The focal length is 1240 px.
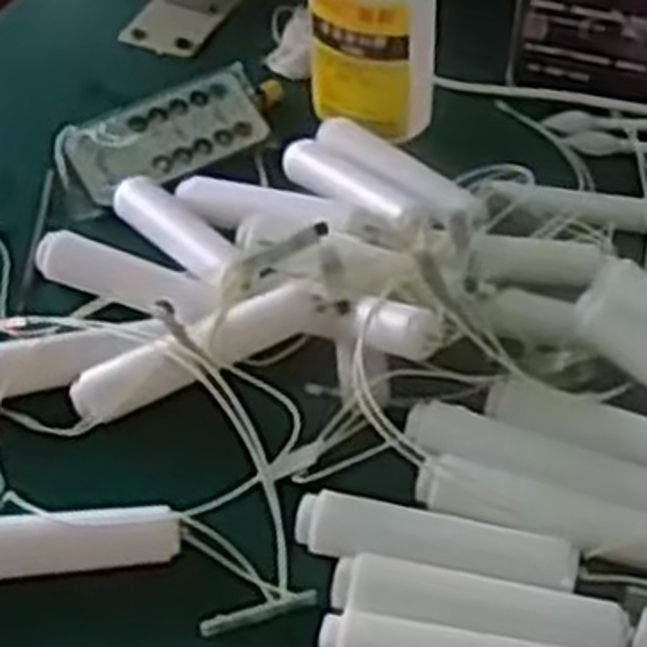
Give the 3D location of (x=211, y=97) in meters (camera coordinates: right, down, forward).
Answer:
(-0.051, -0.103, 0.563)

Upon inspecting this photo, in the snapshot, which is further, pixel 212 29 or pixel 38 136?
pixel 212 29

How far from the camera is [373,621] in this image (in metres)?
0.385

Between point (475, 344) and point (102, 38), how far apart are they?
0.291m

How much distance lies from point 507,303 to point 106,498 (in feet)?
0.508

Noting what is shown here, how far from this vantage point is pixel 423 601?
1.279 feet

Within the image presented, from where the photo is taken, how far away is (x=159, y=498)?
0.433 metres

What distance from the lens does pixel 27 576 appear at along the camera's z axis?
16.41 inches

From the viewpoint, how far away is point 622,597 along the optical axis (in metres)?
0.392

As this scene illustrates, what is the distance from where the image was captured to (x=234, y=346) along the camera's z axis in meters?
0.440

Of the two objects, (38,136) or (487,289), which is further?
(38,136)

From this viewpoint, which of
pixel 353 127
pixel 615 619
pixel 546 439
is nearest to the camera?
pixel 615 619

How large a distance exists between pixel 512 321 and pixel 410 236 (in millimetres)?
51

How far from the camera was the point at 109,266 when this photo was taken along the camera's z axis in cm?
49.1

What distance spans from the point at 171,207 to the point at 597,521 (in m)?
0.217

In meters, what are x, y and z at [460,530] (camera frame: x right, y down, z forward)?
(0.045, 0.067, 0.409)

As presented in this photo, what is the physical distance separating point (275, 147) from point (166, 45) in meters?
0.105

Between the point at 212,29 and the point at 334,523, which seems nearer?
the point at 334,523

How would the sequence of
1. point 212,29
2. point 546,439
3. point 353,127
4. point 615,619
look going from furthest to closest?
point 212,29 → point 353,127 → point 546,439 → point 615,619

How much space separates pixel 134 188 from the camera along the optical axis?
52.9cm

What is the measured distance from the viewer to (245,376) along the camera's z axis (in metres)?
0.430

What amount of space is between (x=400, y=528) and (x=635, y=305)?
4.74 inches

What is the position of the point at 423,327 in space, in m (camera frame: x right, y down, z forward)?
(0.034, 0.001, 0.420)
